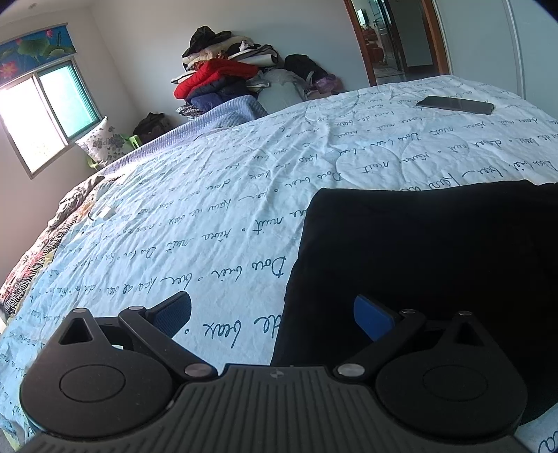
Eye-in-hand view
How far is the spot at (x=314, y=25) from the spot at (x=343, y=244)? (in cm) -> 254.5 cm
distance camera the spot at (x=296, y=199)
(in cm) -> 31.6 cm
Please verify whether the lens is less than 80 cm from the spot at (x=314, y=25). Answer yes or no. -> no
